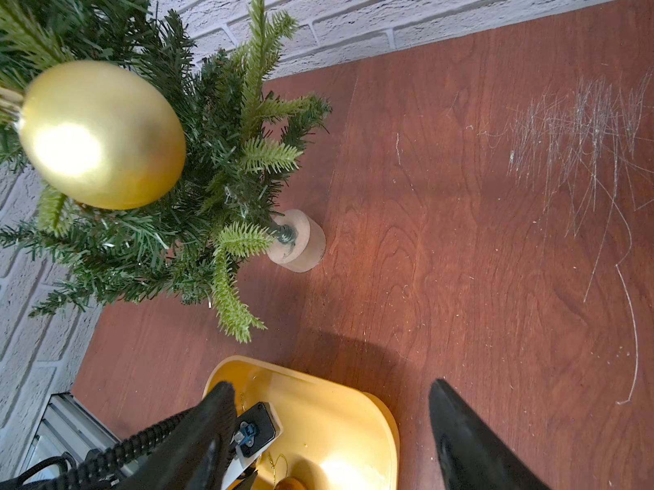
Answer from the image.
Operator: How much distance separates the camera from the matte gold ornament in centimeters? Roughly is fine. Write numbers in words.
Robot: ten centimetres
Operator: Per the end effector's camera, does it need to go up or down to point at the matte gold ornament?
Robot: up
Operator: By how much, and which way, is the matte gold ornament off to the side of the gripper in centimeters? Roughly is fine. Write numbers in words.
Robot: left nine centimetres
